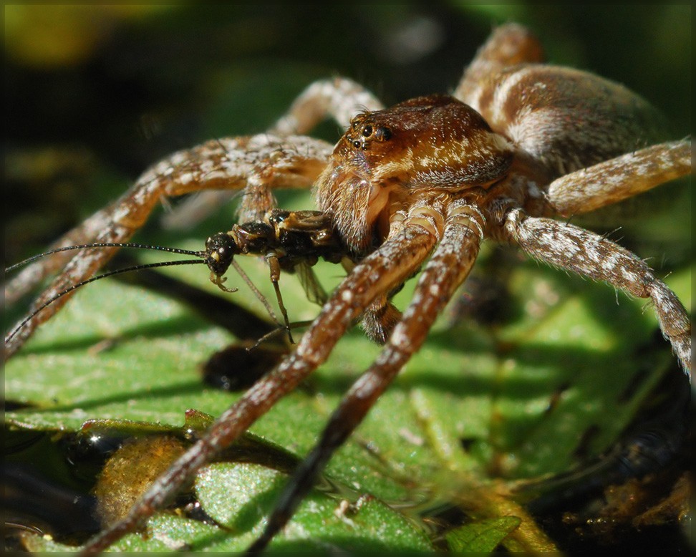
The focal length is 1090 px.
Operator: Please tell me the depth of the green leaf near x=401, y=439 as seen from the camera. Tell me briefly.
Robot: Estimated at 4.5 centimetres.
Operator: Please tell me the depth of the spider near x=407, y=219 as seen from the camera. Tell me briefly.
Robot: Estimated at 4.5 centimetres.
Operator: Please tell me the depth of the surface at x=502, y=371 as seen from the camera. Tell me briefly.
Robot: Estimated at 4.9 centimetres.
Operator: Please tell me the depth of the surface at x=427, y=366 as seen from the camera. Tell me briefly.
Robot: Estimated at 4.9 centimetres.
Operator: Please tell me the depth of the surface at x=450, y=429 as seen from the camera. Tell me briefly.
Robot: Estimated at 4.6 centimetres.
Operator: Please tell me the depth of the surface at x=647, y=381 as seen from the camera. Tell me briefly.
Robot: Estimated at 4.6 centimetres.
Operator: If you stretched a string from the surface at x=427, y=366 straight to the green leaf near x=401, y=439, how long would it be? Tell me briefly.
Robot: approx 0.5 centimetres
